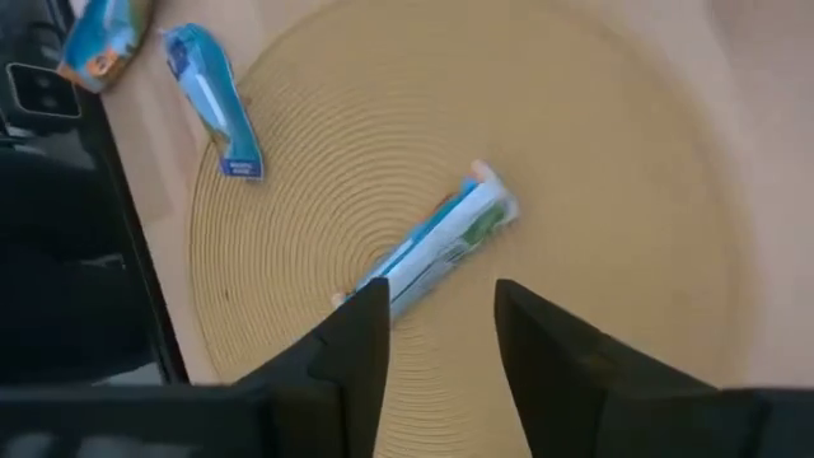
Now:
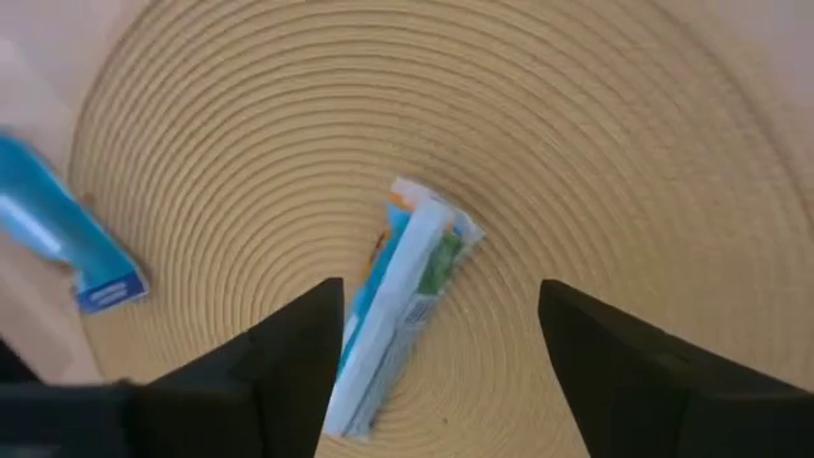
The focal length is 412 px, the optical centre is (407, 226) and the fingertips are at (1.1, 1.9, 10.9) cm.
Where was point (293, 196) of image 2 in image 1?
[395, 149]
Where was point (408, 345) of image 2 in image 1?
[441, 273]
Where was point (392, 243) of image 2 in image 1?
[455, 201]
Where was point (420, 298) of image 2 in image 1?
[461, 243]
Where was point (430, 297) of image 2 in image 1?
[468, 244]
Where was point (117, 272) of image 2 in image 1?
[249, 156]
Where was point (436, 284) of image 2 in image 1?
[476, 237]
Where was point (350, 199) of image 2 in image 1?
[436, 164]
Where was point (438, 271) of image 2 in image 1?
[481, 228]
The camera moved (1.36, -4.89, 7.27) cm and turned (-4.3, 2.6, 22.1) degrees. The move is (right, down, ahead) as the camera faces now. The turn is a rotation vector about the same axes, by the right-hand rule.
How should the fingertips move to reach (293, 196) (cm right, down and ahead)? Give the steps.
Match in image 1: (395, 149)
Lens distortion: small
With the camera's turn undone = (395, 149) rotated by (4.3, -2.6, -22.1) degrees = (342, 131)
Disparity in y = 131 − 196 = -65 px
Pixels from centre = 131 − 226 = -95 px
Depth = (focal length × move down − pixels from centre × move ahead) / disparity = (412 × (-4.89) − (-95) × 7.27) / (-65) = (-2014.68 − (-690.65)) / (-65) = -1324.03 / (-65) = 20.4 cm
Right of the camera = (x − centre x) × depth / focal length = (293 − 407) × 20.4 / 412 = -5.6 cm
Down from the camera = (y − centre y) × depth / focal length = (196 − 226) × 20.4 / 412 = -1.5 cm
Offset = (right, down, depth) − fingertips = (-5.6, -1.5, 20.4) − (1.1, 1.9, 10.9) = (-6.7, -3.4, 9.5) cm
Between the fingers? no
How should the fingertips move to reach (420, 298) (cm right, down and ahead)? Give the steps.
Match in image 1: (461, 243)
Lens distortion: small
With the camera's turn undone = (461, 243) rotated by (4.3, -2.6, -22.1) degrees = (439, 195)
Disparity in y = 195 − 298 = -103 px
Pixels from centre = 195 − 226 = -31 px
Depth = (focal length × move down − pixels from centre × move ahead) / disparity = (412 × (-4.89) − (-31) × 7.27) / (-103) = (-2014.68 − (-225.37)) / (-103) = -1789.31 / (-103) = 17.4 cm
Right of the camera = (x − centre x) × depth / focal length = (420 − 407) × 17.4 / 412 = 0.5 cm
Down from the camera = (y − centre y) × depth / focal length = (298 − 226) × 17.4 / 412 = 3.0 cm
Offset = (right, down, depth) − fingertips = (0.5, 3.0, 17.4) − (1.1, 1.9, 10.9) = (-0.6, 1.1, 6.5) cm
Between the fingers? no
